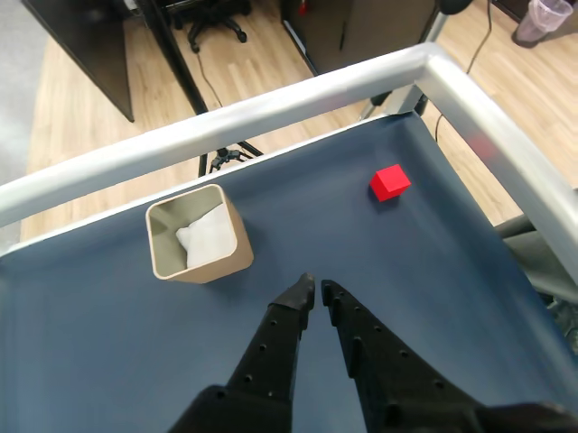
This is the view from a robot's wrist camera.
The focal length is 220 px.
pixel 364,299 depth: 28.3 centimeters.
